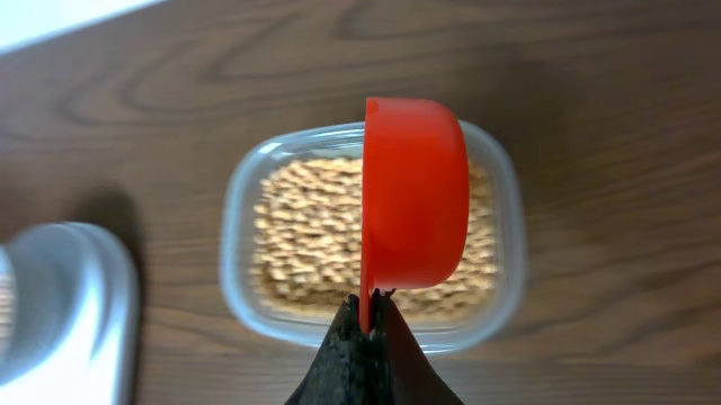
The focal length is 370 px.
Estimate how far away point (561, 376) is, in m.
0.210
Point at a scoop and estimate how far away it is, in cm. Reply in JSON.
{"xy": [414, 146], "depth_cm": 9.5}
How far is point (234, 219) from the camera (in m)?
0.217
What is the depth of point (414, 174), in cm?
9.2
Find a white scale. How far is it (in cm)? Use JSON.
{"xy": [69, 353], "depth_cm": 28.0}
